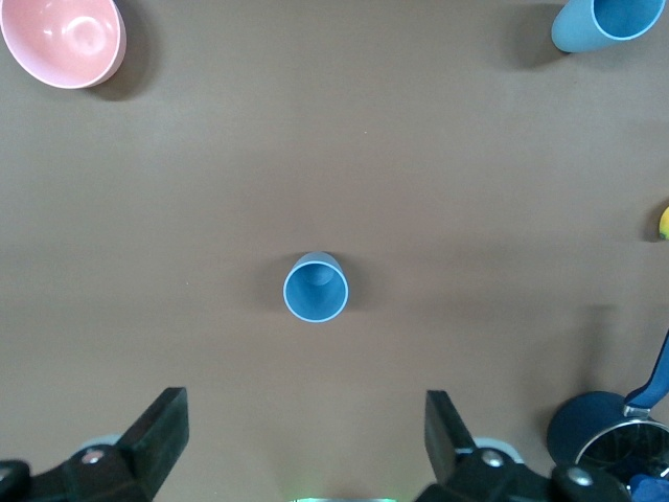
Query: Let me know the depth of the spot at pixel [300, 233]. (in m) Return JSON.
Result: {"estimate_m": 0.58}
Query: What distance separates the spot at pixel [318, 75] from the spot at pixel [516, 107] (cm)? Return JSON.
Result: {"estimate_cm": 27}
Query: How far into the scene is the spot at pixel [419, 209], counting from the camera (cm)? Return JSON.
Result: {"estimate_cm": 57}
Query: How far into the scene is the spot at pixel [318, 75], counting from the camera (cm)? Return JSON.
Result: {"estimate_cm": 53}
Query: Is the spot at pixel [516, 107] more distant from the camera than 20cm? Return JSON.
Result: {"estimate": true}
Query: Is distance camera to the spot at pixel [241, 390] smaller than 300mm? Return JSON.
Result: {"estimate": false}
